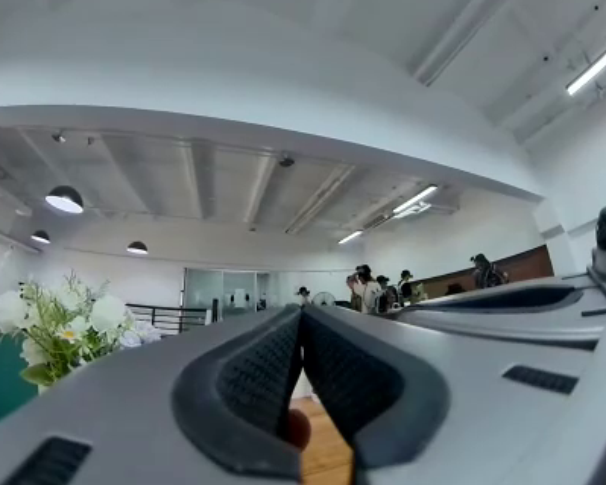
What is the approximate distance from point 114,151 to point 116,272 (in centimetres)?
373.7

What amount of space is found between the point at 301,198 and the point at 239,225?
7.589 ft

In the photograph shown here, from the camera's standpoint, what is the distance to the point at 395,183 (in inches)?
176.25

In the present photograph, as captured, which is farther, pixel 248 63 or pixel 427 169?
pixel 427 169

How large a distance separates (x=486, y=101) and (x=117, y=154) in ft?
20.093

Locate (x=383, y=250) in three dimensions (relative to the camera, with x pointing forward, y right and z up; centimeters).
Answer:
(628.3, 223.6, -25.0)

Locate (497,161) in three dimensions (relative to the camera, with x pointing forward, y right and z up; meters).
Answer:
(2.235, 2.427, 0.884)

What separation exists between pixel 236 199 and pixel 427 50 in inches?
190.65

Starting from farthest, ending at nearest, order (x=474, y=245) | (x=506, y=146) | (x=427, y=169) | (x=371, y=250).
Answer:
1. (x=371, y=250)
2. (x=474, y=245)
3. (x=506, y=146)
4. (x=427, y=169)

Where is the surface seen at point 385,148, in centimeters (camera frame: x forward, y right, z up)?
(150.4, 60.0, 66.2)

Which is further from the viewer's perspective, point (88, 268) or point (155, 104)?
point (88, 268)

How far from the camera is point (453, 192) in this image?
4561mm

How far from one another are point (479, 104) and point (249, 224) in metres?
5.946

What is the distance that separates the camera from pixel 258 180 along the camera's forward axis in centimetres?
448.5

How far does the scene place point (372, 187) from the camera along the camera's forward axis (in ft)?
15.228

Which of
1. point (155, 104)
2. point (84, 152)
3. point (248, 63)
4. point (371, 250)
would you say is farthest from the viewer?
point (371, 250)

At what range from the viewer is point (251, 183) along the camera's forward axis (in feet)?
15.475

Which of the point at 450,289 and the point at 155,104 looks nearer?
the point at 155,104

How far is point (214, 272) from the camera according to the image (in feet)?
20.316

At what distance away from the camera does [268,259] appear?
21.783ft

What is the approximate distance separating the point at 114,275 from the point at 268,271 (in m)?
4.309

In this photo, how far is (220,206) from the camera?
18.429ft

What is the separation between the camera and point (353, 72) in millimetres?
1697
